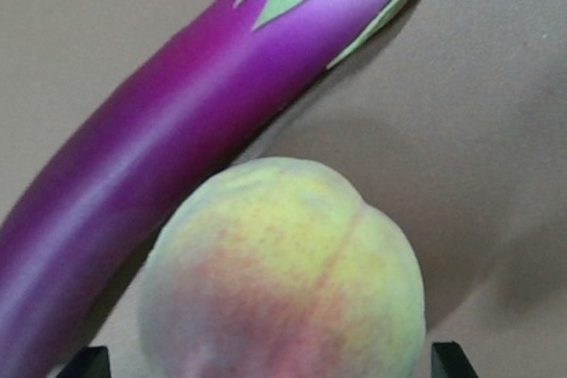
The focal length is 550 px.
**Suppose the robot spins its wrist half a turn around the camera's viewing axis. Would the eggplant at <180, 134> then appear right or left of the peach at <282, 325>?**
Right

**Which way, left or right in the image, would the eggplant at <180, 134> be shoved if the peach at <282, 325> were pushed straight into it?**
Left

